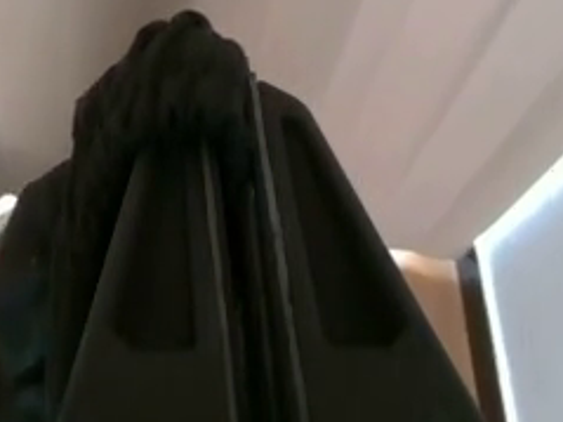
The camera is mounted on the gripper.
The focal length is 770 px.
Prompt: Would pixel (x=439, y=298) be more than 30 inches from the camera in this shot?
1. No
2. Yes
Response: 2

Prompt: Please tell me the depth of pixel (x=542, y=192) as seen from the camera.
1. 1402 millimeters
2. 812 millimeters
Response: 1

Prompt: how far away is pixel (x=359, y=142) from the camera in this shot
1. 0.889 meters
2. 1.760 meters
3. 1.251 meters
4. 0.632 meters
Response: 3

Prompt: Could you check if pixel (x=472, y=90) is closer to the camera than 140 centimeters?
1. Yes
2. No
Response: 1

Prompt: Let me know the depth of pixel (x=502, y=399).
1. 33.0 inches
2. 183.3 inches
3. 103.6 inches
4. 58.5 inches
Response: 4

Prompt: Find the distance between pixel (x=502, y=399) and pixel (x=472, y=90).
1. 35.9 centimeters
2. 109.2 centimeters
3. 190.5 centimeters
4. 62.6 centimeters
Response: 4

